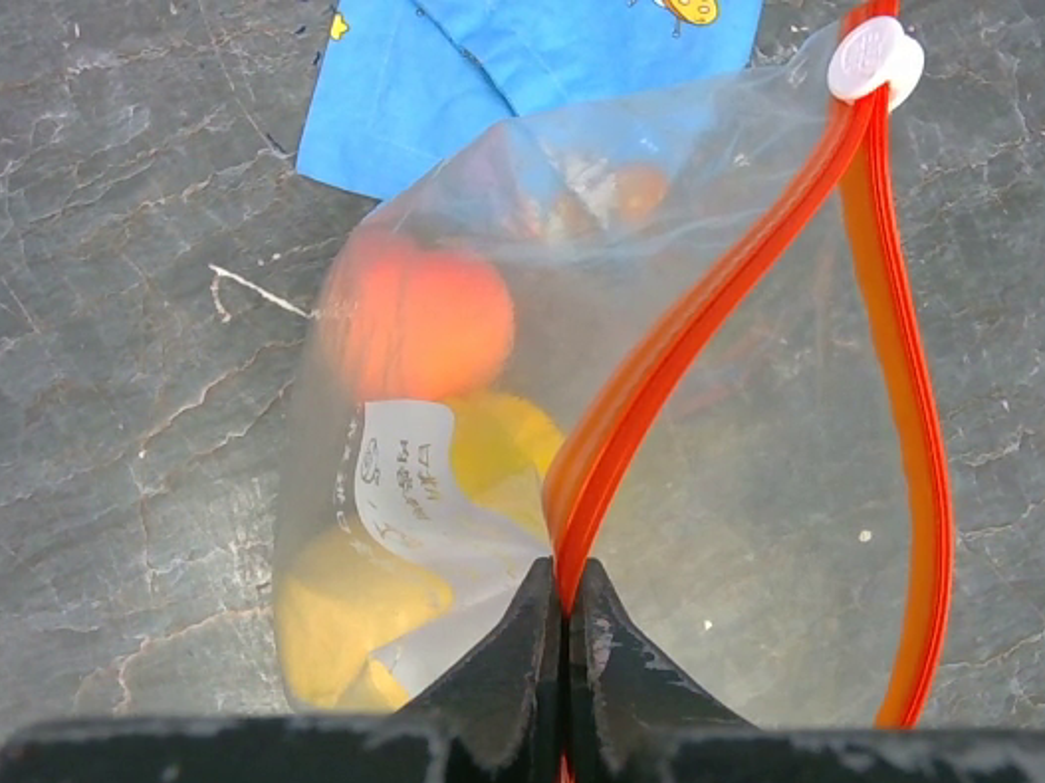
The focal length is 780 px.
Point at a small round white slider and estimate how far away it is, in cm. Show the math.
Position in the image: (877, 54)
Opposite edges: (844, 37), (905, 97)
Apparent size = √((905 - 844)² + (97 - 37)²) = 86 px
Actual size ≈ 1.6 cm
Depth = focal length · actual size / apparent size = 780 · 1.6 / 86 = 14.5 cm
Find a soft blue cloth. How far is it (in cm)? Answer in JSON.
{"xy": [423, 74], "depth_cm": 34.9}
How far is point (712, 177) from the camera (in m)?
0.377
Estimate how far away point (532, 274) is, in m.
0.362
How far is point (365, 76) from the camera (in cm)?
34.4
